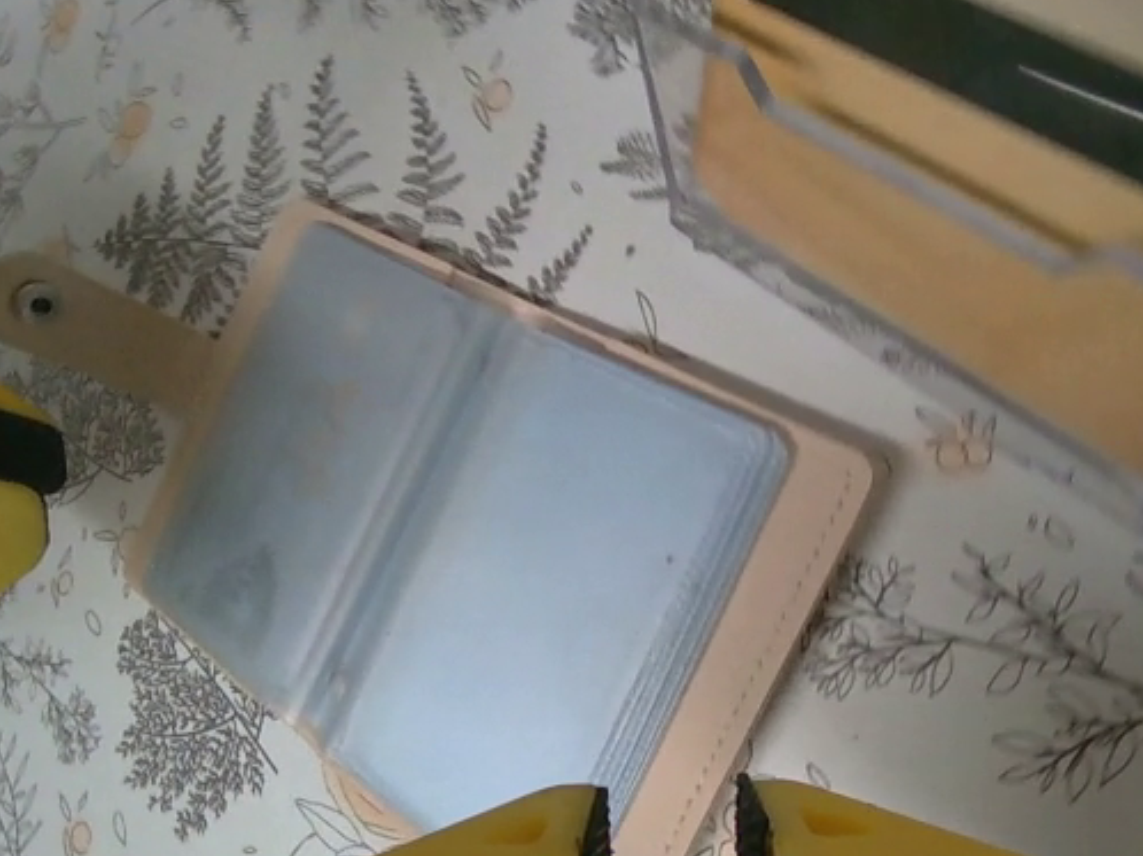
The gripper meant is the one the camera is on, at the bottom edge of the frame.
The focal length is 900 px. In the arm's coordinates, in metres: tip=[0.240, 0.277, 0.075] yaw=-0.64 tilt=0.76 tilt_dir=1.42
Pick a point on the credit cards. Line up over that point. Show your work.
Credit cards: at (1024, 69)
Where the gripper would land: (823, 764)
Error right in the image ≈ 0.042 m
Error up in the image ≈ 0.087 m
Image right, in the arm's axes = (cos(yaw), sin(yaw)) = (cos(-0.64), sin(-0.64)) = (0.802, -0.597)
Image up, in the arm's axes = (-sin(yaw), cos(yaw)) = (0.597, 0.802)
Move = error right × image right + error up × image up = 0.042 × (0.802, -0.597) + 0.087 × (0.597, 0.802) = (0.086, 0.045) m
Goal = tip + move = (0.240, 0.277) + (0.086, 0.045) = (0.326, 0.322) m
Distance to move = √(0.086² + 0.045²) = 0.097 m
Lined up to begin with (within 0.02 m)? 0.097 ≥ 0.02, so no
